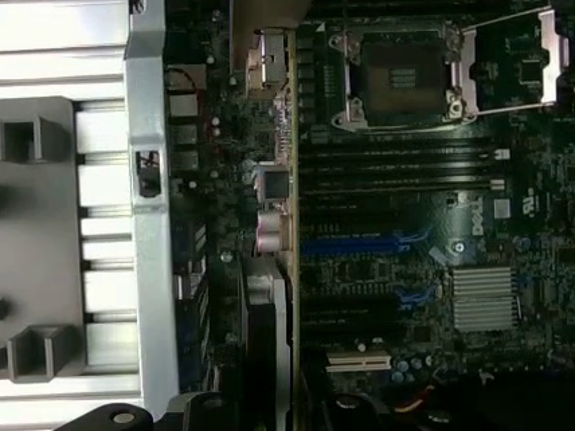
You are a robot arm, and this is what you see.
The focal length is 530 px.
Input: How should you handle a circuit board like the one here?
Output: Gently, by its edges, avoiding the components.
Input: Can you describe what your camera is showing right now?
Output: I see a green circuit board with a processor socket, long slots and a finned metal heatsink on the right, a board seen edge-on down the middle, and a metal frame with a grey plastic piece on the left.
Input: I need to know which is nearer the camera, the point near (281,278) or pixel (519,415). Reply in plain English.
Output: It looks like the point near (281,278) is nearer.
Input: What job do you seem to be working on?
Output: Assembling or taking apart computer hardware.
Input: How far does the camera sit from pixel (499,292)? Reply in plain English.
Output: That's 388 mm.
